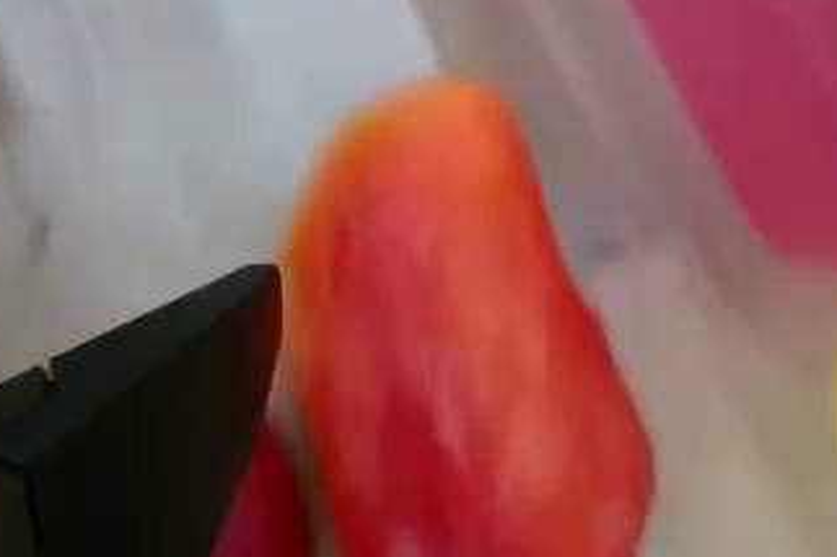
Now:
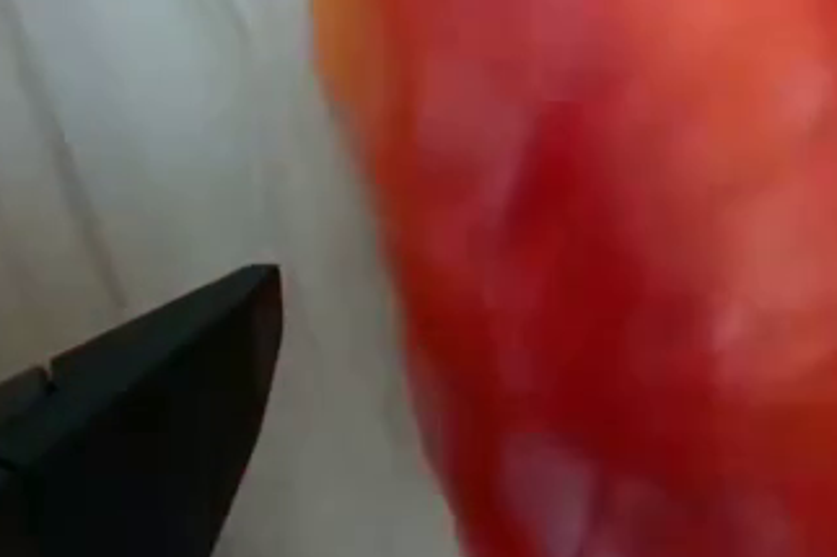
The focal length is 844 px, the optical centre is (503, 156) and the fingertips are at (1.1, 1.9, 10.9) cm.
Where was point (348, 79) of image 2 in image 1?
[296, 362]
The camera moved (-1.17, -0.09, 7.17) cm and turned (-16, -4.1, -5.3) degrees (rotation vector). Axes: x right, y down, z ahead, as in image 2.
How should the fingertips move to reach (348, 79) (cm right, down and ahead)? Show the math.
Same point in image 1: (296, 362)
Lens distortion: small, but the shift is too small to rely on once the turn is undone
Estimated depth ≈ 9.6 cm
Right of the camera = (x - centre x) · depth / focal length = (348 - 503) · 9.6 / 844 = -1.8 cm
Down from the camera = (y - centre y) · depth / focal length = (79 - 156) · 9.6 / 844 = -0.9 cm
From the fingertips = (right, down, depth) - fingertips = (-1.8, -0.9, 9.6) - (1.1, 1.9, 10.9) = (-2.9, -2.8, -1.3) cm
Between the fingers? no
